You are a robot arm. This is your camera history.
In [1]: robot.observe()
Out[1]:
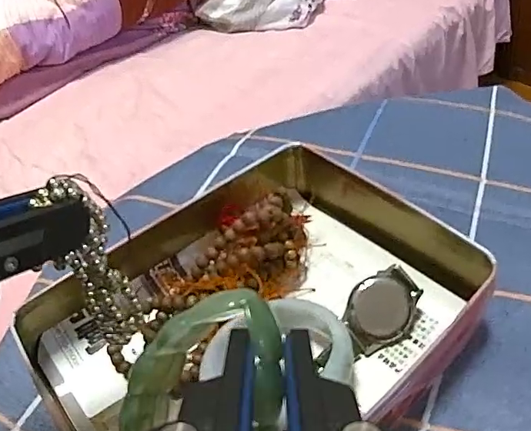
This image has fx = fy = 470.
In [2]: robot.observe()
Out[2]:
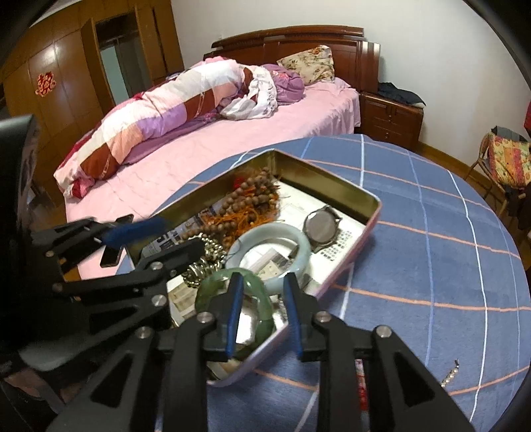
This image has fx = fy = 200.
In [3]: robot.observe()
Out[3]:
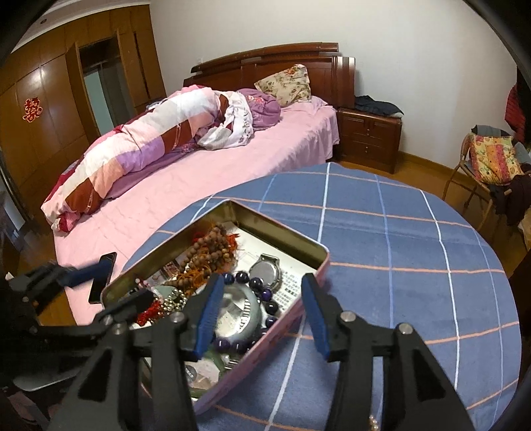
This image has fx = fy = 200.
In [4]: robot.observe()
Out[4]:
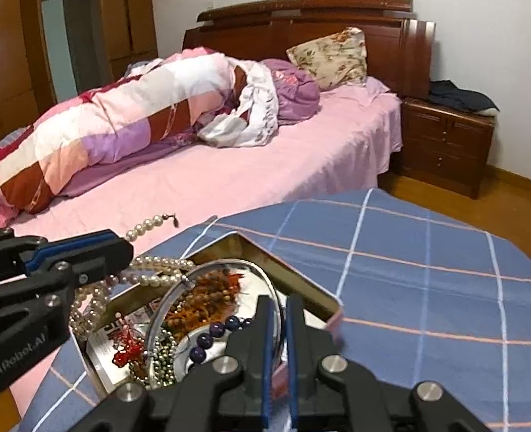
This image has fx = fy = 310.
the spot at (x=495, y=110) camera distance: 132.0 centimetres.
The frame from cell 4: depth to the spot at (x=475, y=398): 18.3 centimetres.
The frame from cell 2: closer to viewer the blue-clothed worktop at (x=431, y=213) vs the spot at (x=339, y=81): The blue-clothed worktop at (x=431, y=213).
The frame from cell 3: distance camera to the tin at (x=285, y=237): 21.9 centimetres.
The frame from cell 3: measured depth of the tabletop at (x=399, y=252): 20.9 centimetres.
